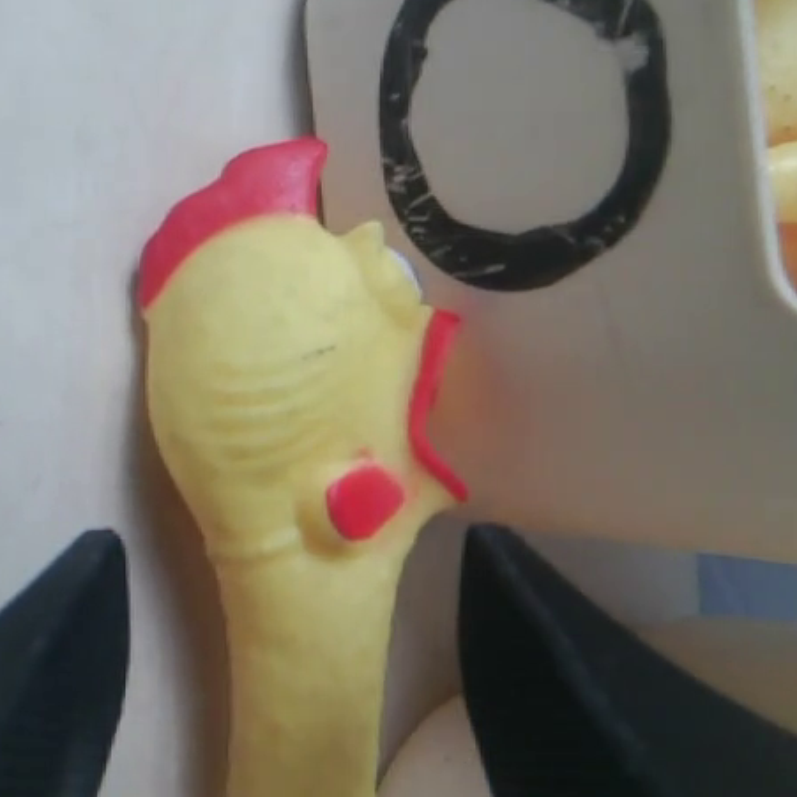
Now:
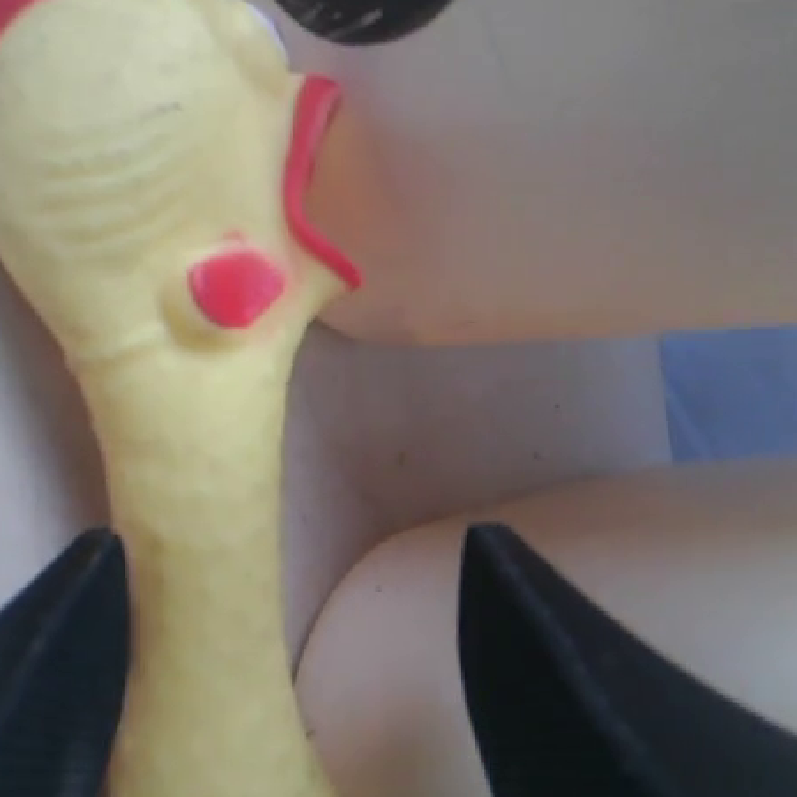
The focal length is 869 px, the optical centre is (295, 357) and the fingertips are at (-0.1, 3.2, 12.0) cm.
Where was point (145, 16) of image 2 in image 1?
[310, 266]
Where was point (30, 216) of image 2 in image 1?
[198, 433]
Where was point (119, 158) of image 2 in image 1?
[280, 391]
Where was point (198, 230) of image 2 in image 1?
[335, 449]
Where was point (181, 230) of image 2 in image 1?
[320, 449]
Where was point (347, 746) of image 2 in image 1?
out of view
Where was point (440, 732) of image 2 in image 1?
out of view
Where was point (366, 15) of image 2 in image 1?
[491, 265]
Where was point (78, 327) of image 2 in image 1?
[224, 527]
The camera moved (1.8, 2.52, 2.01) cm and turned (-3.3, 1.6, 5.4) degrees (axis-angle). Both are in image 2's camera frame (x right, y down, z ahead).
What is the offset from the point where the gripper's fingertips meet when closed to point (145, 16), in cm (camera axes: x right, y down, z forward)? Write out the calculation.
Same point in image 1: (310, 266)
Lens distortion: small
Corrected for the turn = (310, 266) rotated by (3.3, -1.6, -5.4) degrees = (275, 215)
Shift in y = 215 − 16 = 199 px
Pixels from centre = 215 − 357 = -142 px
Depth = (focal length × move down − pixels from centre × move ahead) / shift = (869 × 2.52 − (-142) × 2.01) / 199 = (2189.88 − (-285.42)) / 199 = 2475.3 / 199 = 12.4 cm
Right of the camera = (x − centre x) × depth / focal length = (145 − 295) × 12.4 / 869 = -2.1 cm
Down from the camera = (y − centre y) × depth / focal length = (16 − 357) × 12.4 / 869 = -4.9 cm
From the fingertips = (right, down, depth) − fingertips = (-2.1, -4.9, 12.4) − (-0.1, 3.2, 12.0) = (-2.0, -8.1, 0.4) cm
Between the fingers? no
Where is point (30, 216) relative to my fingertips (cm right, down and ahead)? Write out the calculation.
Same point in image 1: (198, 433)
Lens distortion: small
Corrected for the turn = (198, 433) rotated by (3.3, -1.6, -5.4) degrees = (179, 393)
Shift in y = 393 − 216 = 177 px
Pixels from centre = 393 − 357 = 36 px
Depth = (focal length × move down − pixels from centre × move ahead) / shift = (869 × 2.52 − 36 × 2.01) / 177 = (2189.88 − 72.36) / 177 = 2117.52 / 177 = 12.0 cm
Right of the camera = (x − centre x) × depth / focal length = (30 − 295) × 12.0 / 869 = -3.7 cm
Down from the camera = (y − centre y) × depth / focal length = (216 − 357) × 12.0 / 869 = -1.9 cm
From the fingertips = (right, down, depth) − fingertips = (-3.7, -1.9, 12.0) − (-0.1, 3.2, 12.0) = (-3.6, -5.1, 0.0) cm
Between the fingers? no
